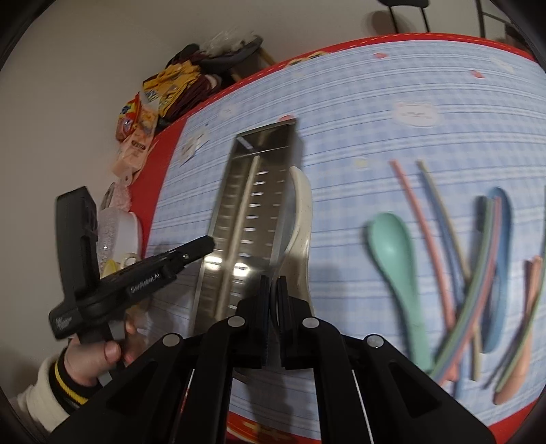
Query: quick check: the green spoon at pixel <392, 253> or the cream chopstick at pixel <239, 219> closer to cam?
Result: The closer one is the green spoon.
Query: Calculate the distance from the cream chopstick at pixel <239, 219> to the cream spoon at pixel <302, 219>.
Result: The distance is about 139mm.
Query: Compared with the cream spoon at pixel <302, 219>, is the surface at <219, 248> farther from the camera? (Y/N)
Result: Y
Query: What's the 3D distance the green spoon at pixel <392, 253> to the surface at <327, 97>?
Result: 242mm
Query: Does the surface at <159, 70> sit beyond the 400mm mark from the camera? (Y/N)
Result: Y
Query: Is it the case that the surface at <394, 148> lies farther from the camera than the surface at <351, 86>? (Y/N)
Result: N
Query: Please compute the straight-line distance between the surface at <351, 86> and the surface at <219, 248>.
Result: I'd say 299mm.
